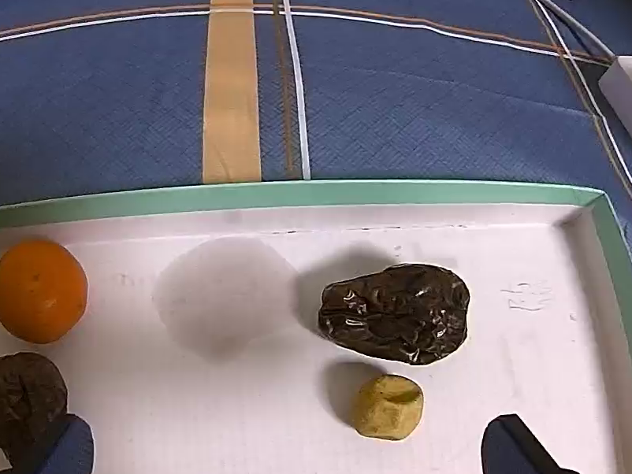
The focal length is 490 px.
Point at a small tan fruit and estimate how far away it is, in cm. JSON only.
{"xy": [388, 401], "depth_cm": 15.6}
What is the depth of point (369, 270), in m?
0.20
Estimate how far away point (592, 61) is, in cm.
27.1
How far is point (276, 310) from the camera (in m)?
0.19
